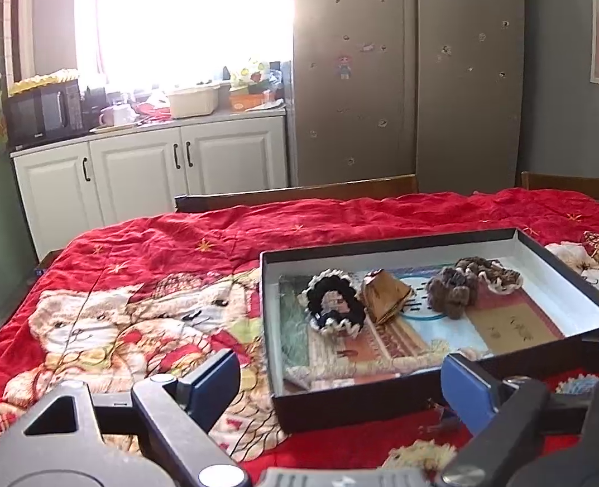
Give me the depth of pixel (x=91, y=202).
approx. 179.0 centimeters
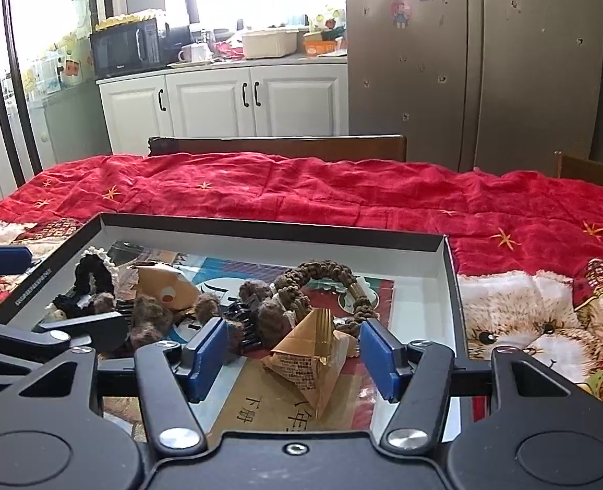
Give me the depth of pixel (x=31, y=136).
approx. 148.4 centimeters
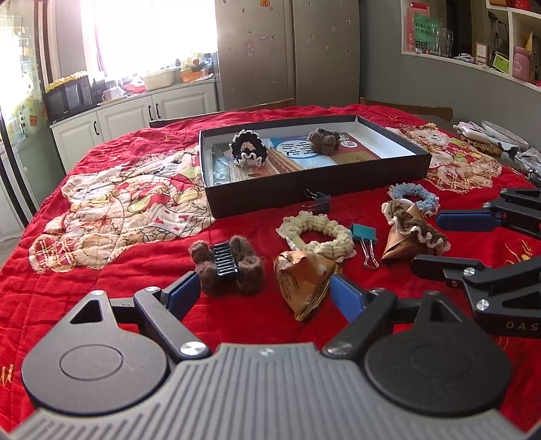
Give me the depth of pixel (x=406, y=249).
approx. 18.3 centimeters
